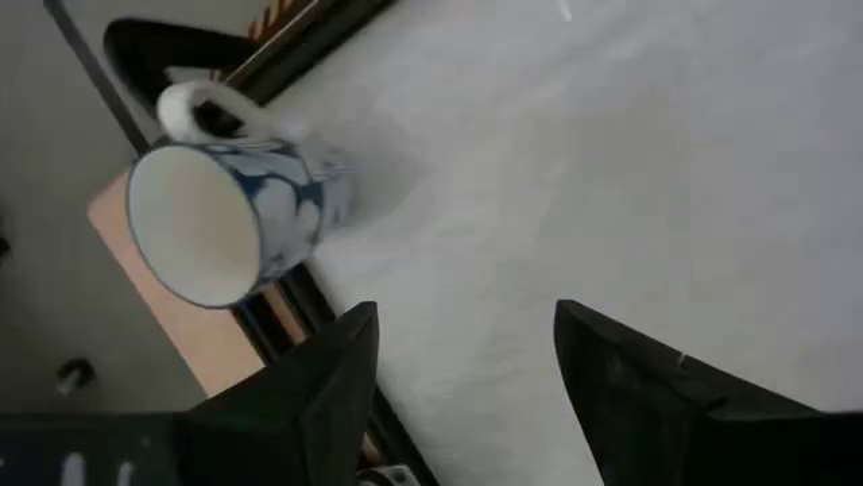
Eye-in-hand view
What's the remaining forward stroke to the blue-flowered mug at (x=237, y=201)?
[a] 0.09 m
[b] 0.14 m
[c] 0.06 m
a
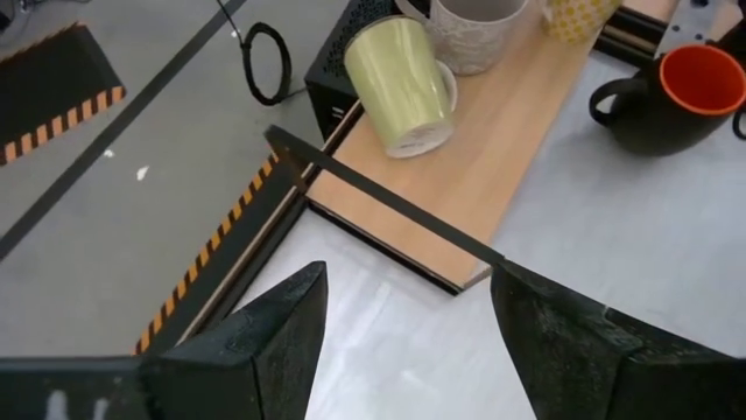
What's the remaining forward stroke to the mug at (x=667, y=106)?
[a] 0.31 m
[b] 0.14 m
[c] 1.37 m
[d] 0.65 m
a
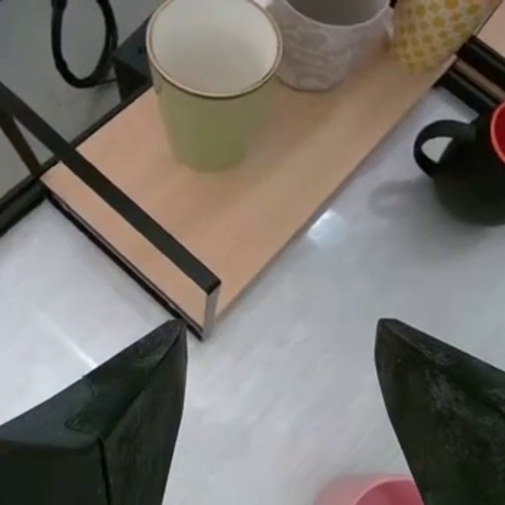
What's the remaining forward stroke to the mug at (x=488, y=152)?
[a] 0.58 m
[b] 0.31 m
b
